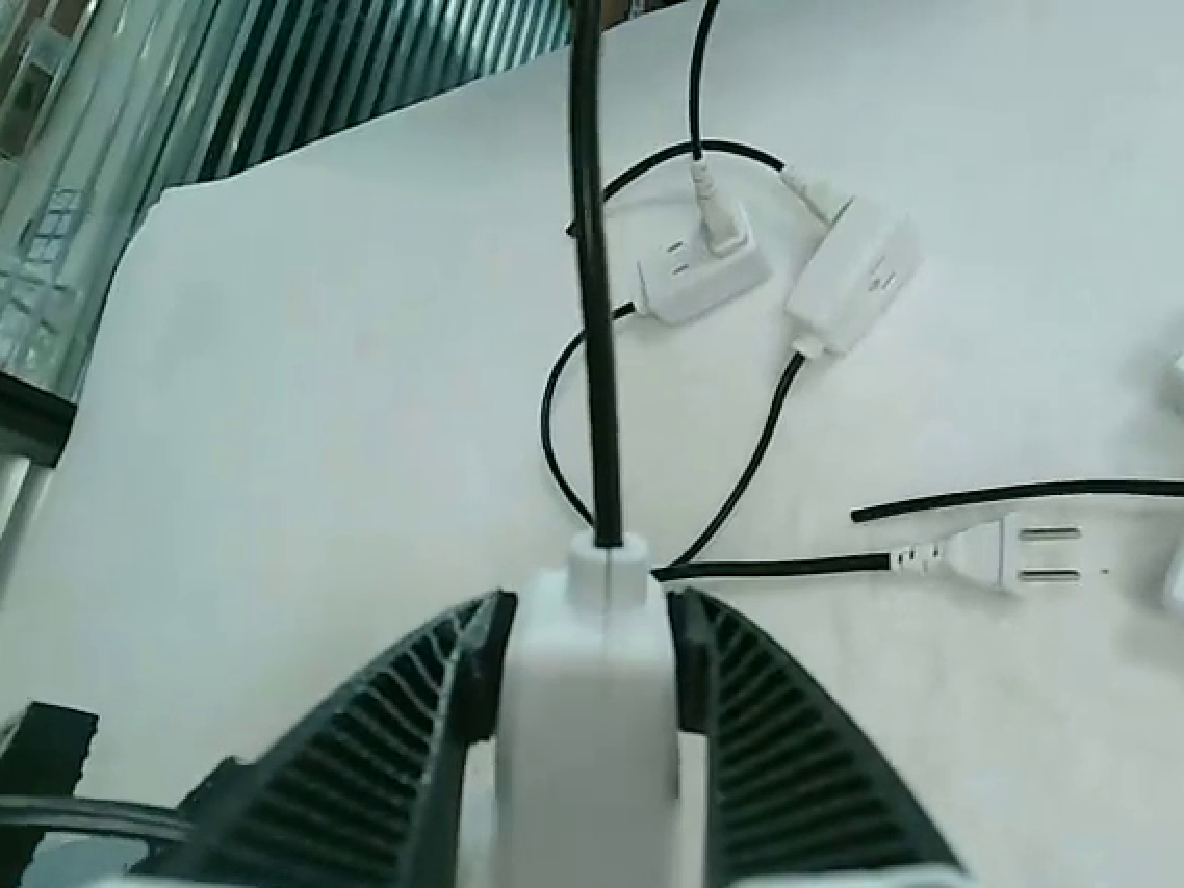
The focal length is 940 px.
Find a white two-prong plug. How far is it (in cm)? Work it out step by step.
Position in the image: (989, 556)
Edge pixels: (981, 588), (993, 520)
Size in the image = sqrt((993 - 981)^2 + (588 - 520)^2) = 69 px
Physical size ≈ 2.2 cm
Distance from the camera = focal length * physical size / size in the image = 940 * 2.2 / 69 = 30.0 cm
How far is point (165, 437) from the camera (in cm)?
61.3
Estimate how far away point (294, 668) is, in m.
0.457
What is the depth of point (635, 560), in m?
0.123
